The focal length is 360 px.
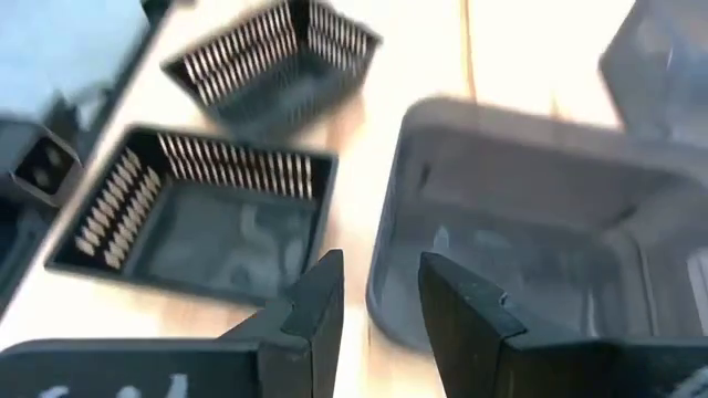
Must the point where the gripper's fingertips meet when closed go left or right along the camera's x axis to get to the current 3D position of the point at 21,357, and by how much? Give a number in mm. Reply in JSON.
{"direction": "left", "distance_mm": 43}

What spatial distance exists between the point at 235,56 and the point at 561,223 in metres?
0.310

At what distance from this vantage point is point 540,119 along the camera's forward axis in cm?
22.1

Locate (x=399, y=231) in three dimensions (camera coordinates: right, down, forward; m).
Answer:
(0.037, 0.023, 0.274)

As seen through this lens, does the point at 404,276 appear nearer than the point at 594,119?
Yes

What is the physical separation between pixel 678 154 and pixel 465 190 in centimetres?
12.8

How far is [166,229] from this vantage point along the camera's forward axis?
267mm

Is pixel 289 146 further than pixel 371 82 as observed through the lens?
No

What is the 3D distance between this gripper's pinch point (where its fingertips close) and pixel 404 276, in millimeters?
155

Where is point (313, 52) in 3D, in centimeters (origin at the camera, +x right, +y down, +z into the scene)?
(-3.8, -15.1, 36.5)

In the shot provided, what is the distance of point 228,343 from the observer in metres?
0.036

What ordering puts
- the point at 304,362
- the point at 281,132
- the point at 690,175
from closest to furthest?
the point at 304,362 → the point at 690,175 → the point at 281,132

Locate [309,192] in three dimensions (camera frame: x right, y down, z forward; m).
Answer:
(-0.032, -0.006, 0.274)

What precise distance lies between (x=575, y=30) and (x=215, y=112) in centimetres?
40.4

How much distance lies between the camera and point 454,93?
1.155ft

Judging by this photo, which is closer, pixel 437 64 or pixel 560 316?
pixel 560 316

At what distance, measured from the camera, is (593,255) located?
0.895 feet

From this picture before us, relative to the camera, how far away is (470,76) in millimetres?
365

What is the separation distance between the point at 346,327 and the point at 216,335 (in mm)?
85

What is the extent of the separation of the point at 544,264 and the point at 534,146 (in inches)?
3.71

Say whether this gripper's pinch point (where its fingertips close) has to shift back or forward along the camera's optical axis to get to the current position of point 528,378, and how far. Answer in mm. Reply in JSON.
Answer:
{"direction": "back", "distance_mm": 55}

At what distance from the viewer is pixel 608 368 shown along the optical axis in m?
0.040

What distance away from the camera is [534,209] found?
0.278m

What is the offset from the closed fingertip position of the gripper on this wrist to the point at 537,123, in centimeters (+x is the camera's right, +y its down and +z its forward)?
(10.4, -6.7, 11.2)

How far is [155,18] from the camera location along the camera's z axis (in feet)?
1.253

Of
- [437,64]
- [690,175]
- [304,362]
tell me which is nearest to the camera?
[304,362]

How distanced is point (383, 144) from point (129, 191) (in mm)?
200
